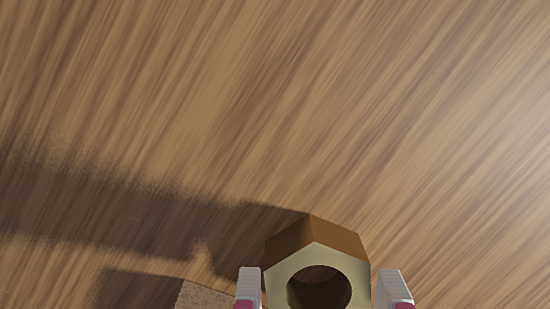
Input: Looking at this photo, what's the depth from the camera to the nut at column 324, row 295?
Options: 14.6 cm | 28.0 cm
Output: 14.6 cm
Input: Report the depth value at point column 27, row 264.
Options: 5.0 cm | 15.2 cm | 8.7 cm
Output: 15.2 cm
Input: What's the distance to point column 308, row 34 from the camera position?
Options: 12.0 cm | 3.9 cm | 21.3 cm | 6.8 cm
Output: 12.0 cm
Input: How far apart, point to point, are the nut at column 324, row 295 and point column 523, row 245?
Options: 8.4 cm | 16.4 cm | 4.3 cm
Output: 8.4 cm
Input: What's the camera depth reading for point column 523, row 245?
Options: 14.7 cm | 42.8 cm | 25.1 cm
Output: 14.7 cm
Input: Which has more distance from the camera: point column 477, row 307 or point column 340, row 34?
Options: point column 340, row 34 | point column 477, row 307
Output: point column 477, row 307
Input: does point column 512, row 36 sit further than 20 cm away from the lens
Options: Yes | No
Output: No
